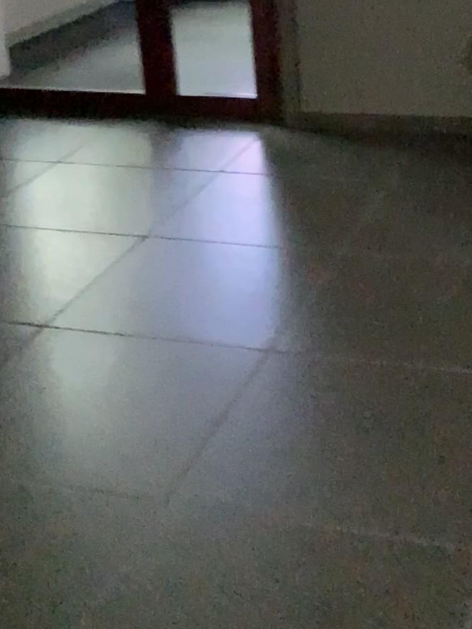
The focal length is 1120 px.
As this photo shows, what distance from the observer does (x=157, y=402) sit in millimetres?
2817

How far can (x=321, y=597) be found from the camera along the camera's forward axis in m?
2.12

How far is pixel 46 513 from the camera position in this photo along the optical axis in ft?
8.01

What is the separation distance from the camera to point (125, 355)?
3.05m

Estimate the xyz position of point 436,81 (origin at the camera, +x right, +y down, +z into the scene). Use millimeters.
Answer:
(822, -954, 4489)

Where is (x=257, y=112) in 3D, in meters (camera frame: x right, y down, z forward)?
(0.09, -0.90, 4.92)

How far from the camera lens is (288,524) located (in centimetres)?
234

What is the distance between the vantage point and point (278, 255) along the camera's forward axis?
358 centimetres

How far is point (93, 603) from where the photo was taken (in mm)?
2172

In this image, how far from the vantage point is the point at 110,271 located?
3.58 meters

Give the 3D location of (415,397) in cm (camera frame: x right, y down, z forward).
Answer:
(44, 20, 273)

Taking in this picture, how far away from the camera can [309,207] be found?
12.9 feet

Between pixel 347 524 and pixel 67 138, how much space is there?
2.98 meters
